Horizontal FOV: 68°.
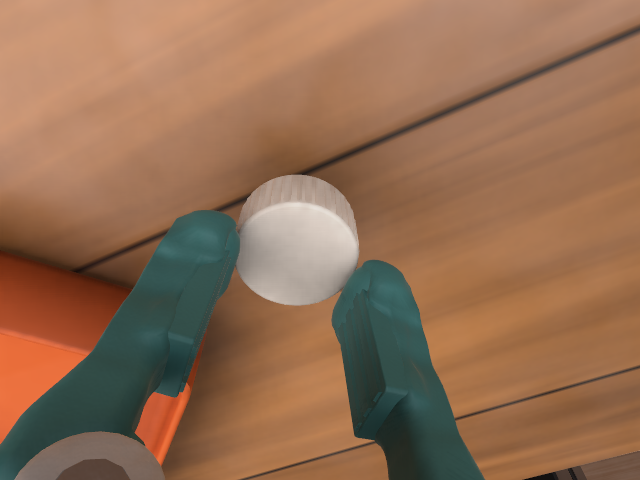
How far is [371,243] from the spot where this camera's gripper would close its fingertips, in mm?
51

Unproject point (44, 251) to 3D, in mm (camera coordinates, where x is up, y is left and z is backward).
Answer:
(-4, 96, -166)

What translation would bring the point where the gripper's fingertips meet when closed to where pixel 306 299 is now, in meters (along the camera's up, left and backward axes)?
(-0.007, -0.004, -0.004)

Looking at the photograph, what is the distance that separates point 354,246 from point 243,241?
0.027 metres

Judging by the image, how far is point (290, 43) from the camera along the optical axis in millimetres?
130

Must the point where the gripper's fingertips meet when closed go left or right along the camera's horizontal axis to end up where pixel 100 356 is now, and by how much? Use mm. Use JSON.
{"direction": "left", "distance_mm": 27}

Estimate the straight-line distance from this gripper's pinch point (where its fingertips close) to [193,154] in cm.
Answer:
5.3

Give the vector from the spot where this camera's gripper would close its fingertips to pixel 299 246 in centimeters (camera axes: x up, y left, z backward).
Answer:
(0.7, -0.3, 0.5)

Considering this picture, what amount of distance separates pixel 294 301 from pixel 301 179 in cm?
3.2

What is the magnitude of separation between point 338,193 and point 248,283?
0.109ft

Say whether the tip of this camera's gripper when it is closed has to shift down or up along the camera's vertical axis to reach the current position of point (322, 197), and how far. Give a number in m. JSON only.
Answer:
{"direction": "up", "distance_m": 0.019}

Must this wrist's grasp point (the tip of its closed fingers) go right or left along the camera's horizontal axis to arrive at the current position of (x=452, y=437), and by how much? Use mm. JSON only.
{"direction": "right", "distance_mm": 32}

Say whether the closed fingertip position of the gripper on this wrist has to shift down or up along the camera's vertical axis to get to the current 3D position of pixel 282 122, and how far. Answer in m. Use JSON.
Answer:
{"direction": "up", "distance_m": 0.044}

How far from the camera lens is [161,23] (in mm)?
127

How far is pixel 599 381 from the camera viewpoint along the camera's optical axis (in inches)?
8.10

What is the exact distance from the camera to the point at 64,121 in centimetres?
14.1

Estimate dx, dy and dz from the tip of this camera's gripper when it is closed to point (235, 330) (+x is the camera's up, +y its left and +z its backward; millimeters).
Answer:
(-27, 25, -65)

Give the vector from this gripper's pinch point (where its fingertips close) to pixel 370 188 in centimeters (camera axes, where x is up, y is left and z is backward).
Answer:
(2.6, -2.4, -3.2)

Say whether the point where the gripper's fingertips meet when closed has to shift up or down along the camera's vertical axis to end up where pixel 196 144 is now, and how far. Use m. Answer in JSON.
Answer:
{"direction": "up", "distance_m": 0.038}

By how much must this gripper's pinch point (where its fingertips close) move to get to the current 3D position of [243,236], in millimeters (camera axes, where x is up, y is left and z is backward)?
(10, 11, 7)
